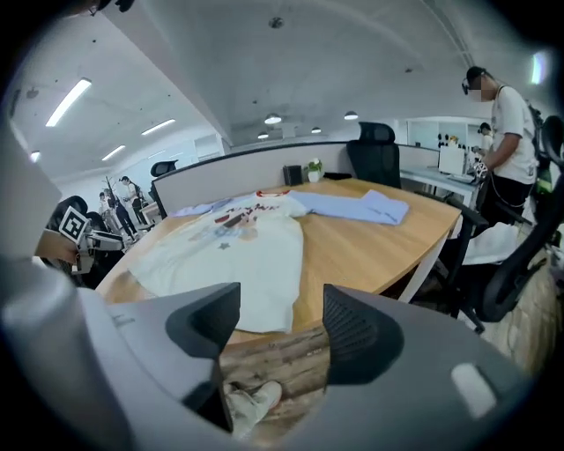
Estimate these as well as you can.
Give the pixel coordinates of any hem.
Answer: column 267, row 328
